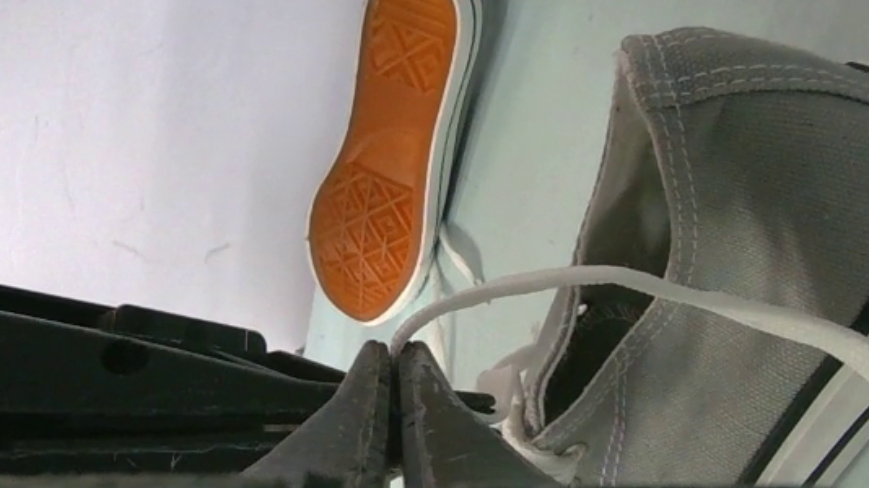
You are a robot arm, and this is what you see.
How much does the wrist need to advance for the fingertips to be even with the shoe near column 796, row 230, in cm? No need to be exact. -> 1
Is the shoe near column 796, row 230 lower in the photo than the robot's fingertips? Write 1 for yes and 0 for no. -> 0
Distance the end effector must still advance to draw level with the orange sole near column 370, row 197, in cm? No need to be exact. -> 22
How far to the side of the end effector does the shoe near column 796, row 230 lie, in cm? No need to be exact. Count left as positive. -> -8
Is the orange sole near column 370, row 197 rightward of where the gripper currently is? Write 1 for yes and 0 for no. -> 0
